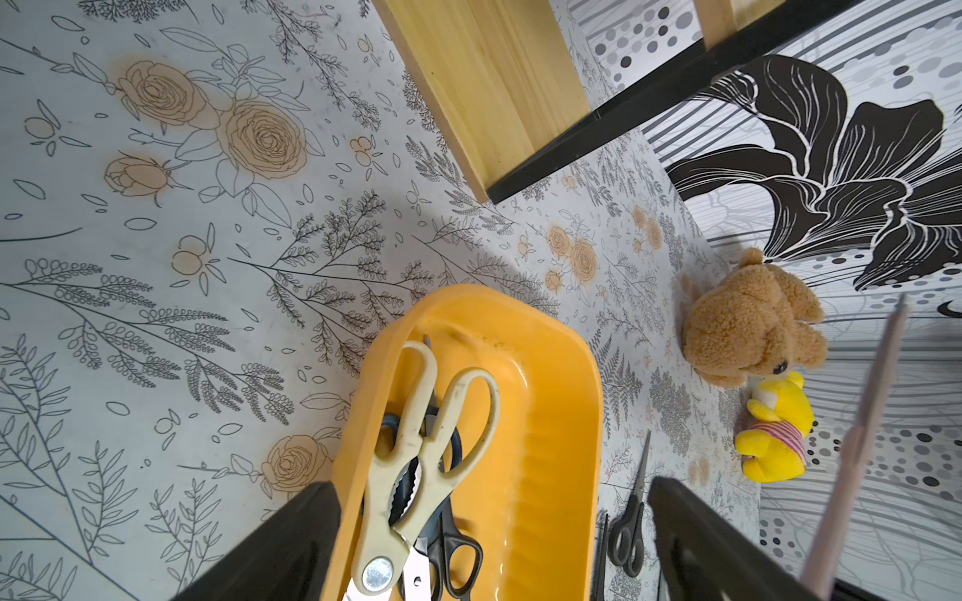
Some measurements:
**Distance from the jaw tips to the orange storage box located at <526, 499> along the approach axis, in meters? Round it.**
Roughly 0.10 meters.

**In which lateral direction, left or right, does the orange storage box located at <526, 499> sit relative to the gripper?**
Right, judging by the image.

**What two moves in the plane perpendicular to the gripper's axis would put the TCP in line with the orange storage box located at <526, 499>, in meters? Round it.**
It's 0.03 meters right and 0.15 meters down in the gripper's frame.

